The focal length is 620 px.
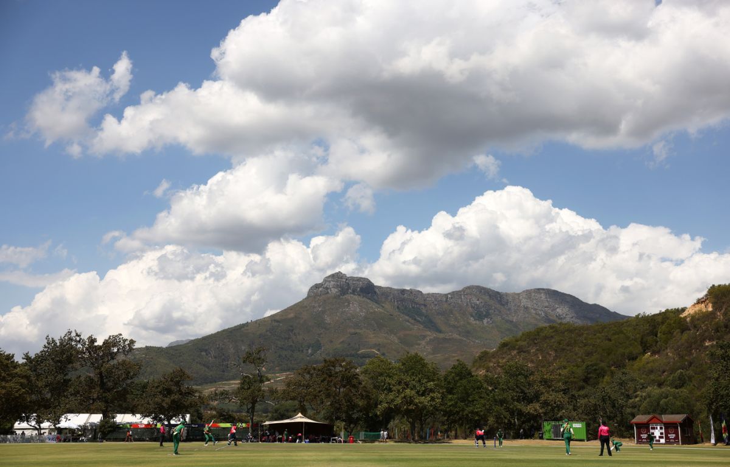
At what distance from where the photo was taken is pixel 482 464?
2733cm

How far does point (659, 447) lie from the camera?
62.4m

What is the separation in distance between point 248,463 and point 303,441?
170 ft

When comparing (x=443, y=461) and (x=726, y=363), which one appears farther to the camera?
(x=726, y=363)

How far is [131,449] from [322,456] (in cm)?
2357

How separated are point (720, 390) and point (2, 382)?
8605cm

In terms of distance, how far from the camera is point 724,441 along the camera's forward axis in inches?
2734

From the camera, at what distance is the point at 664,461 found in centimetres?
3030

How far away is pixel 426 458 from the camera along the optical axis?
112 ft

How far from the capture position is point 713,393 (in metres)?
70.8

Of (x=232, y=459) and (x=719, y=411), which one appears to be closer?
(x=232, y=459)

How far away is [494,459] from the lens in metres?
32.2

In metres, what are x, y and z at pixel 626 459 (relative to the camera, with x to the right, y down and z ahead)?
(13.53, 11.66, 31.98)

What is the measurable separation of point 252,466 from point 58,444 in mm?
50498

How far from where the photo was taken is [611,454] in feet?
128

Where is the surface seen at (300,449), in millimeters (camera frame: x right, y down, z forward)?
(-5053, 16844, 48281)

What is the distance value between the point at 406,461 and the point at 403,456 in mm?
5118

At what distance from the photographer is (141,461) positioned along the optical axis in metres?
29.8

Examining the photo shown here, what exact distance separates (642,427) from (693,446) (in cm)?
1165

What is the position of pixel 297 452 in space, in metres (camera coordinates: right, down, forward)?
(-4.60, 14.95, 42.38)

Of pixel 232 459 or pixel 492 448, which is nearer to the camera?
pixel 232 459

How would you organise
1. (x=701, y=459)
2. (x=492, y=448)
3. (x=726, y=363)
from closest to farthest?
(x=701, y=459) → (x=492, y=448) → (x=726, y=363)

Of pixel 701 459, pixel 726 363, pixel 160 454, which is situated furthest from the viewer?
pixel 726 363
